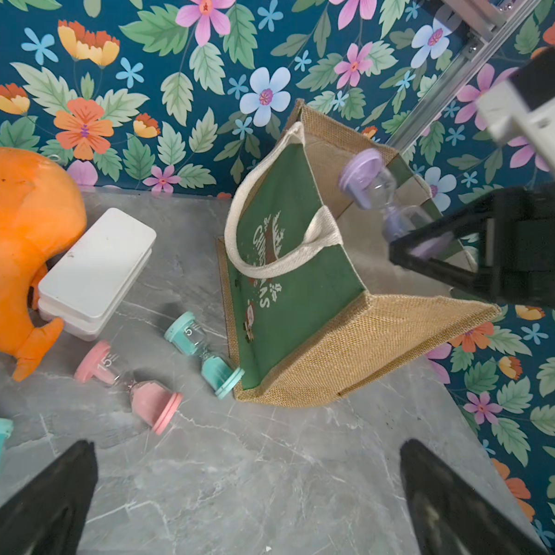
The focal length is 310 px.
Relative to the gripper's fingertips, the orange plush toy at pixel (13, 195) is positioned 23 cm to the left, 2 cm up and 24 cm forward.
The left/right displacement of the white box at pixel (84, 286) relative to the tool tip is 17 cm to the left.
The left-right offset of the canvas bag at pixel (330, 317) with respect to the end effector is 7 cm to the right.
Only counting the approach direction, the white box is forward of the fingertip plane by 22 cm.
Moving straight along its axis, the tool tip reaches the level of the canvas bag after 16 cm.
